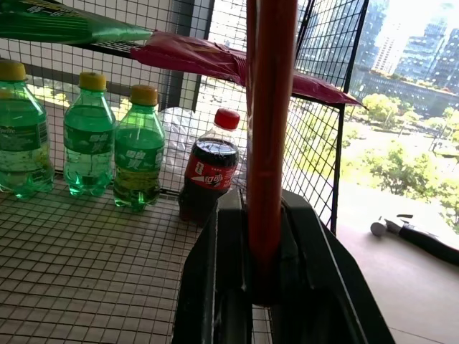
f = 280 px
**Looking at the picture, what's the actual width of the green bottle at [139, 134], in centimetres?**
6 cm.

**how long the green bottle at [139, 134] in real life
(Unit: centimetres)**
16 cm.

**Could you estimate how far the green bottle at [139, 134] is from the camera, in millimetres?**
327 mm.

